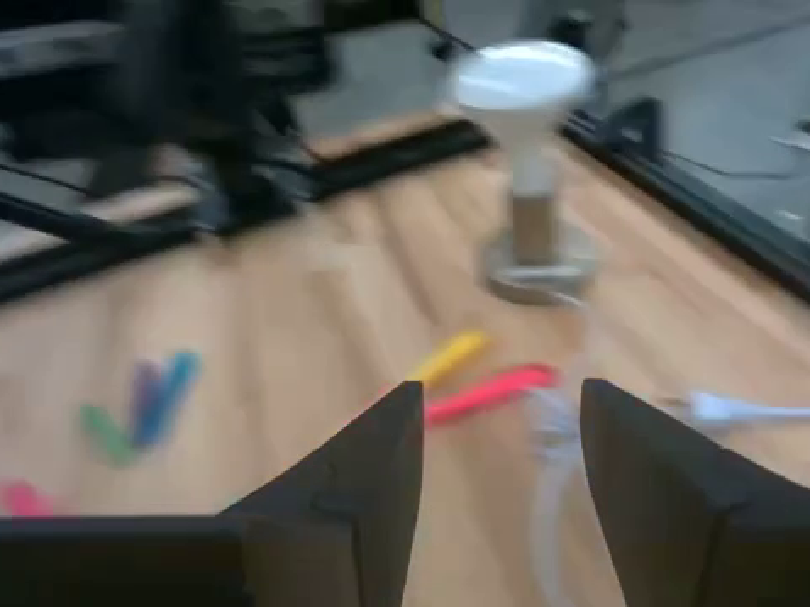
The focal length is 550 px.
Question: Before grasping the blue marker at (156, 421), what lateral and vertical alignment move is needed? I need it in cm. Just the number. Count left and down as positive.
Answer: (23.2, 16.4)

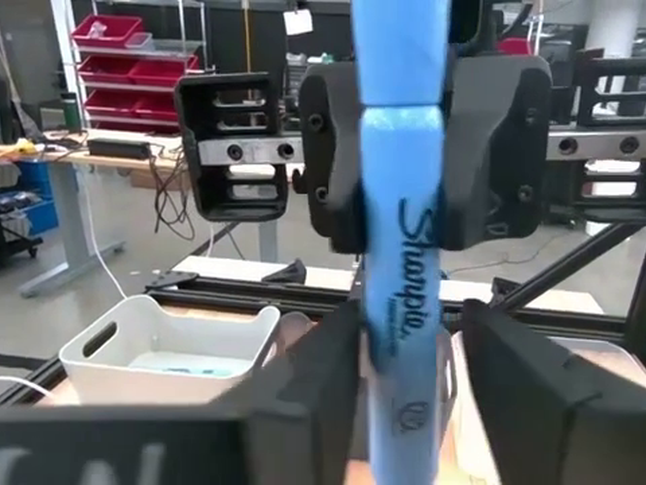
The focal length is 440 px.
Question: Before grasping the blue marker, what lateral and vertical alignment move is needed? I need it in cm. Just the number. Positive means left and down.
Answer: (0.6, -6.6)

